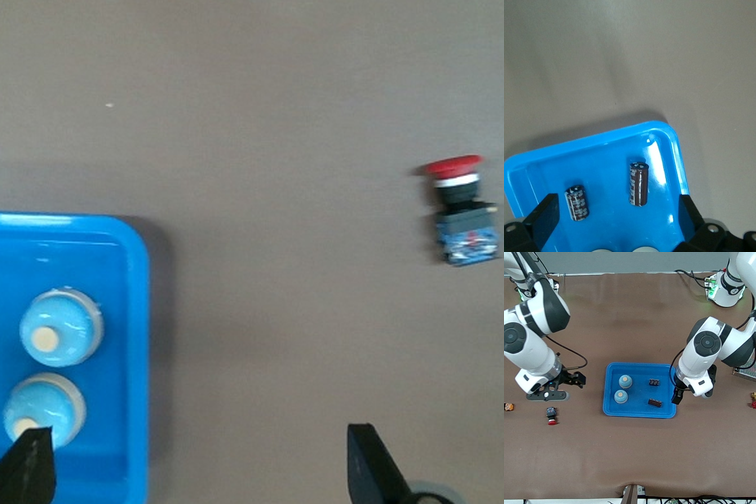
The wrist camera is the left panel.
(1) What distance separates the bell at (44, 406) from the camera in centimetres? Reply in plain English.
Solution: The bell at (44, 406) sits 40.0 cm from the camera.
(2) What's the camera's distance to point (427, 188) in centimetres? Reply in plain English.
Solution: From the lens, point (427, 188) is about 39.5 cm away.
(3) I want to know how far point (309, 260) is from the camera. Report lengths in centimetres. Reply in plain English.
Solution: Along the camera's viewing axis, point (309, 260) is 40.7 cm out.
